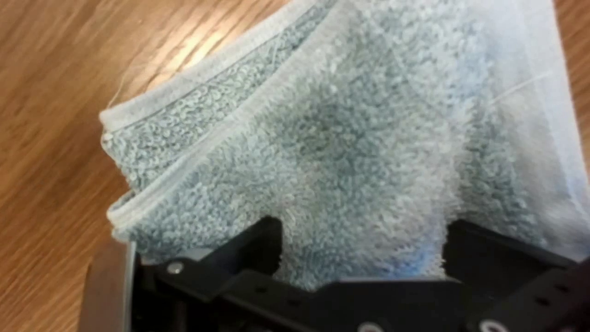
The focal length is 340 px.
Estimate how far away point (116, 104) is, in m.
0.141
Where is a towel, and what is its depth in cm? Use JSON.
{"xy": [371, 125], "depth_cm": 13.2}
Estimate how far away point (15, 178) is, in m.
0.151
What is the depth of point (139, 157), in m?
0.142
